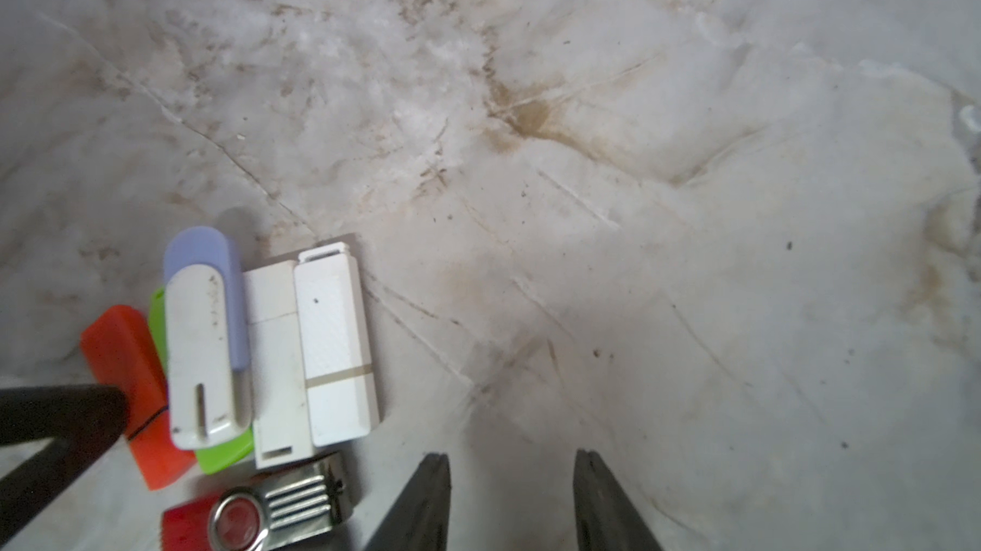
How far left or right should I steer the arm to line up with the red drive?
A: left: 3.2 inches
B: right: 3.2 inches
A
